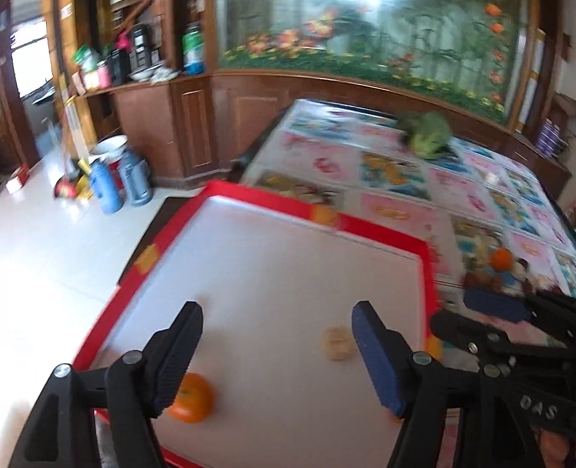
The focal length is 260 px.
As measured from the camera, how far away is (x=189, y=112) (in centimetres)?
126.5

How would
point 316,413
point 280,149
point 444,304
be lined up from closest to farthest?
point 316,413, point 444,304, point 280,149

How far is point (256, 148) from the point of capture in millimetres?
442

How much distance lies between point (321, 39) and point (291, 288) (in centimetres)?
132.5

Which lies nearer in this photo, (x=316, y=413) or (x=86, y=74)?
(x=316, y=413)

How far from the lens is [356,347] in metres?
0.193

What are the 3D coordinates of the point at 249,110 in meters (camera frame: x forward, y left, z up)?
(1.318, 0.204, 0.680)

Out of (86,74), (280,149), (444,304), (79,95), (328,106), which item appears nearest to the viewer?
(444,304)

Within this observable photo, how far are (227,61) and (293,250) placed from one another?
1362 millimetres

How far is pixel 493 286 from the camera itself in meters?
0.235

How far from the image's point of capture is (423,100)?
1.085 meters

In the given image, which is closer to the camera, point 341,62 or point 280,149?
point 280,149

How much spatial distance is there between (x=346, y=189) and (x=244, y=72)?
3.779 ft

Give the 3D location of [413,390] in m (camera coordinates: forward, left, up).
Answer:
(0.057, -0.036, -0.043)

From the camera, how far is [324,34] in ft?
3.355

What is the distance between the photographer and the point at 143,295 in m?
0.203

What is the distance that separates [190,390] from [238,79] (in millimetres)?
1417

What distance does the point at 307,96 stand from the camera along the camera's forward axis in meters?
1.212

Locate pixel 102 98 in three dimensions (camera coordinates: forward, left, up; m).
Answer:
(1.359, 1.335, 1.007)

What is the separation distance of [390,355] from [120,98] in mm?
1685

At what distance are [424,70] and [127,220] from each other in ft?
6.232

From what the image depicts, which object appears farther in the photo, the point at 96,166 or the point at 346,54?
the point at 96,166

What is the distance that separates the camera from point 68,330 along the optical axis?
0.826m
